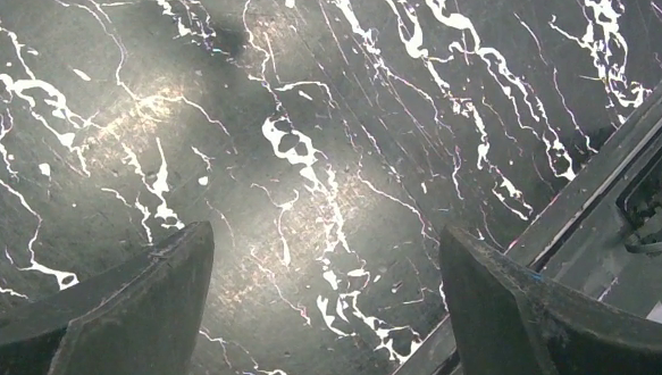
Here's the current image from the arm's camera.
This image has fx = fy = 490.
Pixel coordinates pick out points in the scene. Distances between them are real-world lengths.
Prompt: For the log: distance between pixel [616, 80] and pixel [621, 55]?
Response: ~2.6 centimeters

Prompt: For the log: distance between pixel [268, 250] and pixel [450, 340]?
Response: ~16.5 centimeters

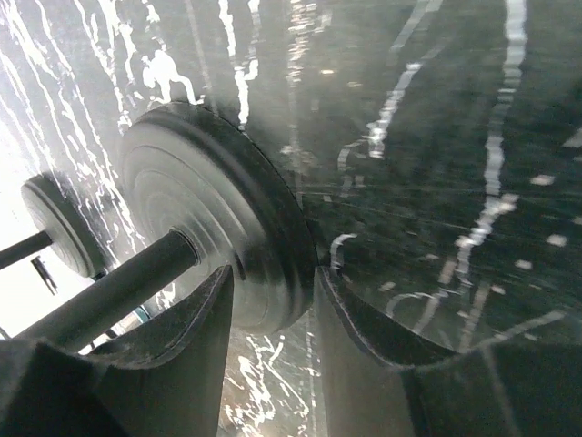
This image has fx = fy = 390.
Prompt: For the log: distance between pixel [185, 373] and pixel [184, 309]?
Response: ~3.2 centimeters

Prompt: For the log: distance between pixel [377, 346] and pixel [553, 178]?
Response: ~5.0 centimeters

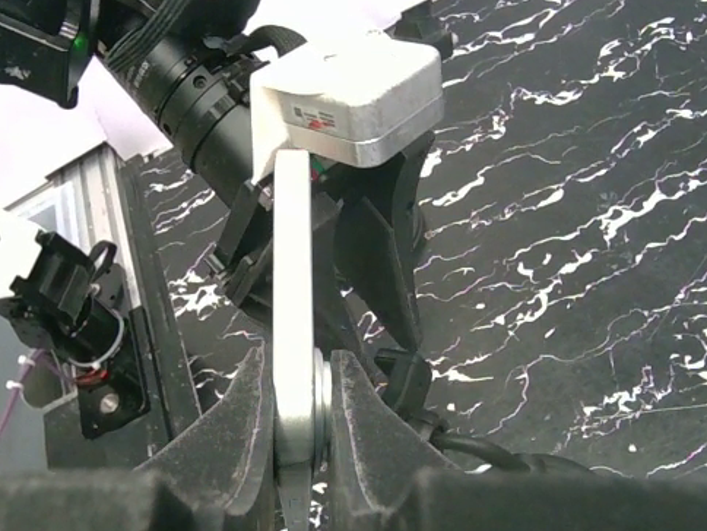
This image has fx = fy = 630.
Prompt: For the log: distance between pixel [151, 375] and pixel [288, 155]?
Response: ~51.3 centimeters

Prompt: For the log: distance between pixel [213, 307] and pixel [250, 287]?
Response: ~33.8 centimeters

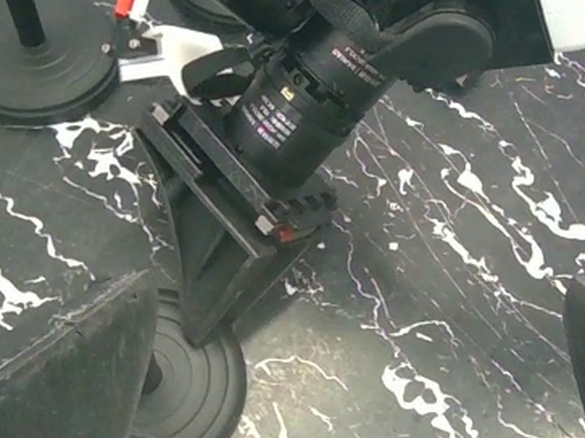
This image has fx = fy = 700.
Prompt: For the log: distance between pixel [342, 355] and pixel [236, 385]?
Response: ~6.8 centimeters

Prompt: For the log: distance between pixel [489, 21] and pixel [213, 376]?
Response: ~25.0 centimeters

